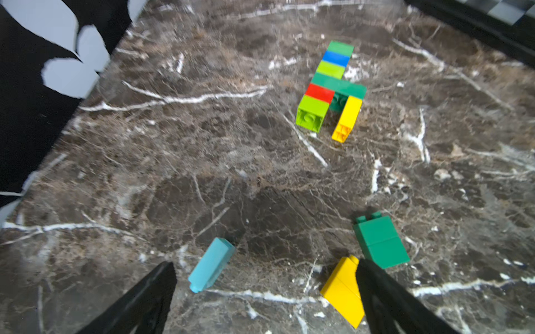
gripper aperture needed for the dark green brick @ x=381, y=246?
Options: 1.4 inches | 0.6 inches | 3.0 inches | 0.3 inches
1.4 inches
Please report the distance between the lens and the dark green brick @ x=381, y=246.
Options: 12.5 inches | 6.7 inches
6.7 inches
